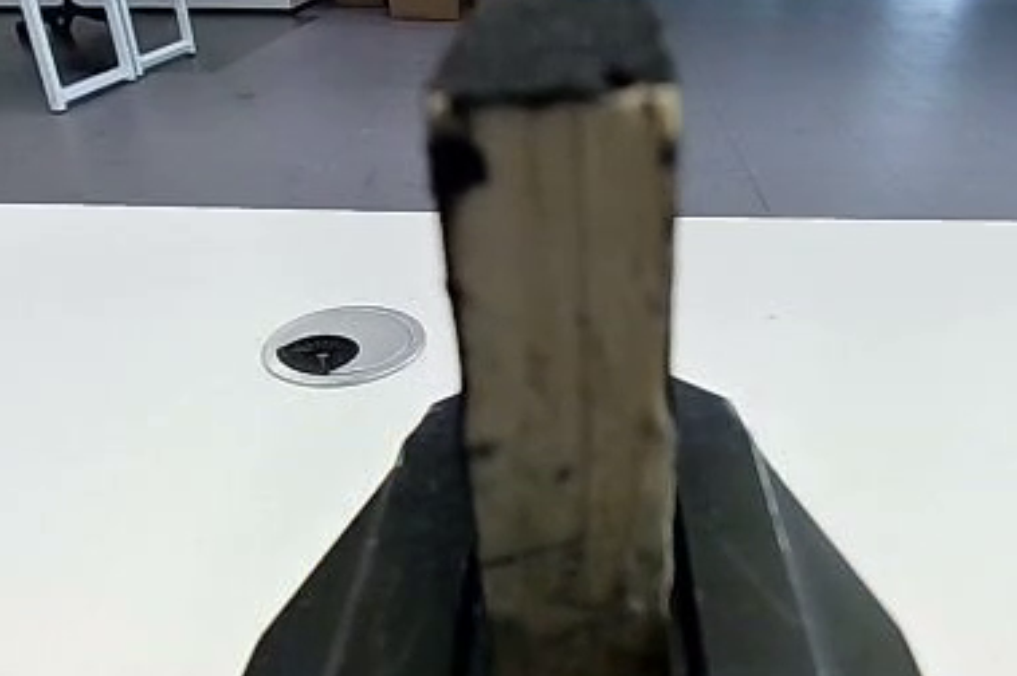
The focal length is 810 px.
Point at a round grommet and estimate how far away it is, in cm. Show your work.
Pixel: (344, 344)
Endpoints: (263, 356), (425, 337)
Size in pixels = √((425 - 263)² + (356 - 337)²) = 163 px
Actual size ≈ 5.8 cm
Distance = focal length · actual size / size in pixels = 810 · 5.8 / 163 = 28.8 cm
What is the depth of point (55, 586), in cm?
20.7
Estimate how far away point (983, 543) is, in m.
0.216
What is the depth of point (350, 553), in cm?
6.2
